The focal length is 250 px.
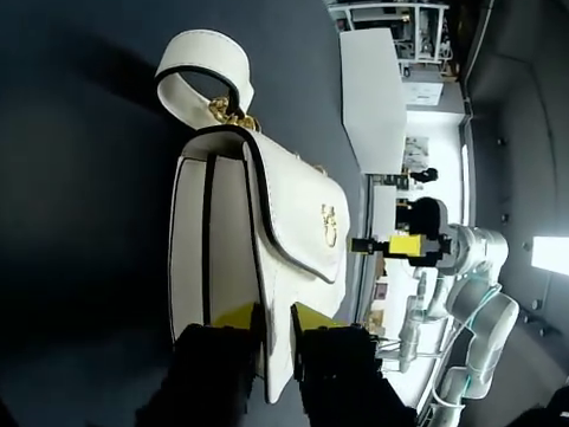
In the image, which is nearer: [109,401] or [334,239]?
[109,401]

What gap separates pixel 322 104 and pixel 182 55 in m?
0.350

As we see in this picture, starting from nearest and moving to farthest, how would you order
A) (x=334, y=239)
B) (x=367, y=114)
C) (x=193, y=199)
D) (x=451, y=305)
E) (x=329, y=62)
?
(x=193, y=199), (x=334, y=239), (x=451, y=305), (x=329, y=62), (x=367, y=114)

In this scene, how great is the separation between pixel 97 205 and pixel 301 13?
0.385 m

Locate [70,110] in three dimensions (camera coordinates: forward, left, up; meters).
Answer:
(0.065, 0.084, 0.042)

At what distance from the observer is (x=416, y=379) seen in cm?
366.3

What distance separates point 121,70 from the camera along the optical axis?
0.084 m

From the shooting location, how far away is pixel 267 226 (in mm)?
107

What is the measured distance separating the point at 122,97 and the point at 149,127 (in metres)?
0.022

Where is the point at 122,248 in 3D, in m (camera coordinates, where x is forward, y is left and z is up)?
(0.096, 0.073, -0.016)

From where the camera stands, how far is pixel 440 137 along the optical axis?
182.64 inches

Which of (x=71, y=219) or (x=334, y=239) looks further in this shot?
(x=334, y=239)

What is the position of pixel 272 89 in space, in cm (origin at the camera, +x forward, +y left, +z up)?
(22.3, 1.1, 12.1)

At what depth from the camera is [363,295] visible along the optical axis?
1323 mm

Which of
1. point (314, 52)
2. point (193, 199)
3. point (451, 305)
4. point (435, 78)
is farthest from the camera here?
point (435, 78)

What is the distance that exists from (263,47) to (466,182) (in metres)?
5.668

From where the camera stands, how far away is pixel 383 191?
160.6cm

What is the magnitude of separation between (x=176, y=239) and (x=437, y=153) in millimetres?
5869

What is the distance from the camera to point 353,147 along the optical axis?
2.078 ft

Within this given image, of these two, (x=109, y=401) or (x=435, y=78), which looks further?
(x=435, y=78)

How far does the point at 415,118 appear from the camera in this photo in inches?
182.95

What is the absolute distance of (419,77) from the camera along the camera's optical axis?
3.476 meters

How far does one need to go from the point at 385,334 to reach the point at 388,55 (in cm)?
471.1
